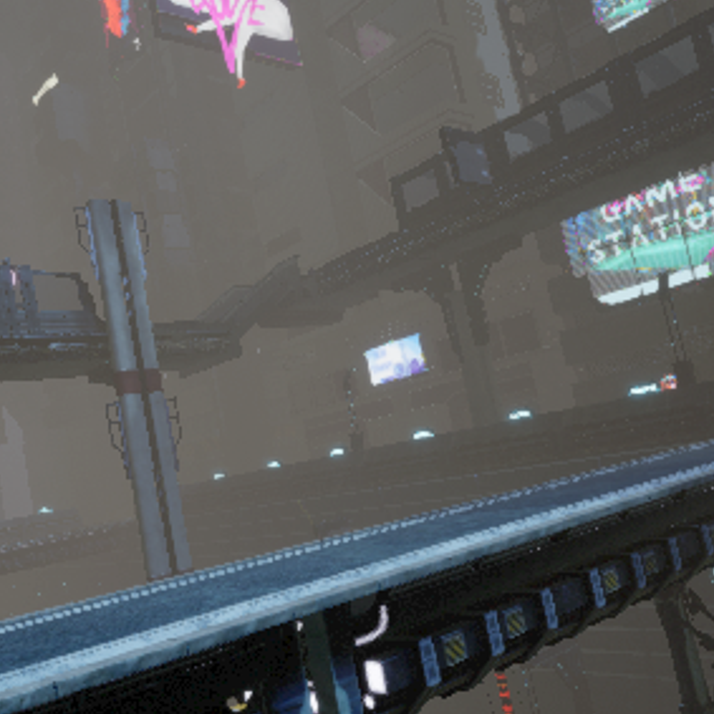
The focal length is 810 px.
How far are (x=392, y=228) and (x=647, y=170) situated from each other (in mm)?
26942

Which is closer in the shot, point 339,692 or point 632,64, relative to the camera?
point 339,692

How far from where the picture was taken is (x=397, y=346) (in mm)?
61181

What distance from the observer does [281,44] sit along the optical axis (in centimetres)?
6579

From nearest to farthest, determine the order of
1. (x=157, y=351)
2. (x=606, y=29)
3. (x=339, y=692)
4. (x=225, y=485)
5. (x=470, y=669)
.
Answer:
(x=339, y=692)
(x=470, y=669)
(x=157, y=351)
(x=606, y=29)
(x=225, y=485)

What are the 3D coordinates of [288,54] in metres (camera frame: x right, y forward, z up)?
(-5.96, 66.18, 24.52)

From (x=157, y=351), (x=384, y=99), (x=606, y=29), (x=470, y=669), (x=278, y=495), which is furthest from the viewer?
(x=384, y=99)

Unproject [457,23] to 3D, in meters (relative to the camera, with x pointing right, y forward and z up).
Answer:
(6.80, 61.57, 24.21)

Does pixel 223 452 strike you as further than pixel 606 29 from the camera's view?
Yes

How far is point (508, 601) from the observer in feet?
39.4

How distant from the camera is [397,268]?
44.2 m

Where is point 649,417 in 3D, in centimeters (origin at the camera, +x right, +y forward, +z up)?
(1127, 3441, -247)

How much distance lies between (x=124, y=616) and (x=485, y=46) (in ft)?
203

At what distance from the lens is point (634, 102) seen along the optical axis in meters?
34.2

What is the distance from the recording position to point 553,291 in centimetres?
4810

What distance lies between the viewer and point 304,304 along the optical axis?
48.0 meters

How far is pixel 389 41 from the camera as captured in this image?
6174 cm

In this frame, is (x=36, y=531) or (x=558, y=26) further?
(x=36, y=531)

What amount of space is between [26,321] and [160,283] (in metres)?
44.3

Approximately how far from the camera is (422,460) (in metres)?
41.7

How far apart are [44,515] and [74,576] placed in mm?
7893

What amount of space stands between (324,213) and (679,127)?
3611 cm

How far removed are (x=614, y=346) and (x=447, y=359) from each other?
14.8 meters
